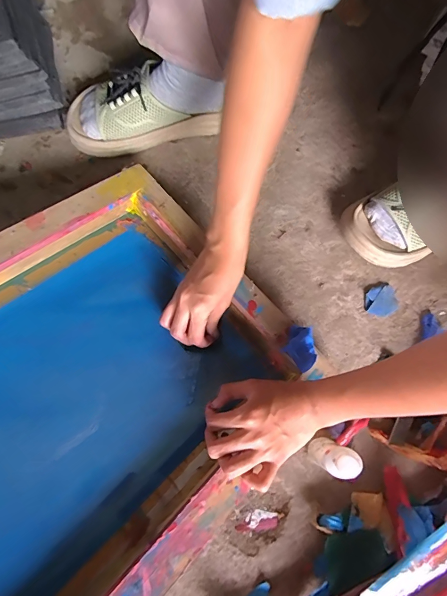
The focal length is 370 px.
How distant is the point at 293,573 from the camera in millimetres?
427

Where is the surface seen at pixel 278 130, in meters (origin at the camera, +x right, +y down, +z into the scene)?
(0.051, -0.155, 0.338)

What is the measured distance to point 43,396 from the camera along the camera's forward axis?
38.0cm

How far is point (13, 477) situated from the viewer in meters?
0.341

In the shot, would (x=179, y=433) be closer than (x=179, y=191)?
Yes

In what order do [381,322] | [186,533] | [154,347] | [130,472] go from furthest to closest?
[381,322], [154,347], [130,472], [186,533]

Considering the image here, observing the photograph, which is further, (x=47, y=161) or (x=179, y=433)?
(x=47, y=161)

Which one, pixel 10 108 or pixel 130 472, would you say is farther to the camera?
pixel 10 108

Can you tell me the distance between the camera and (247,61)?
29.2cm

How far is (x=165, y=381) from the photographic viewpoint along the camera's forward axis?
419mm

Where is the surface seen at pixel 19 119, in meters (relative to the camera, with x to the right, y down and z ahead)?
(-0.275, -0.240, 0.491)

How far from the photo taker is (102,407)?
0.392 metres

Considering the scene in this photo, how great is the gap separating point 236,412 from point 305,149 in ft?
1.231

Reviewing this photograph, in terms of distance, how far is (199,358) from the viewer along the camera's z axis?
1.429ft

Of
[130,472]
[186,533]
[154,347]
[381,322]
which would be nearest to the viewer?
[186,533]

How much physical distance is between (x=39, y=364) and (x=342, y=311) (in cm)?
36.7

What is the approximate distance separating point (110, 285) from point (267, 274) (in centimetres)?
20.2

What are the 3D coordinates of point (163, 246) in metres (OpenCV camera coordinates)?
(-0.079, -0.068, 0.482)

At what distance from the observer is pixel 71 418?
0.378m

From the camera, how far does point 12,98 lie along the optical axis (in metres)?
0.459

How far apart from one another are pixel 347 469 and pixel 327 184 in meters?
0.365

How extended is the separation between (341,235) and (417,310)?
14.3 cm

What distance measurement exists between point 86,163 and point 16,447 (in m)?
0.377
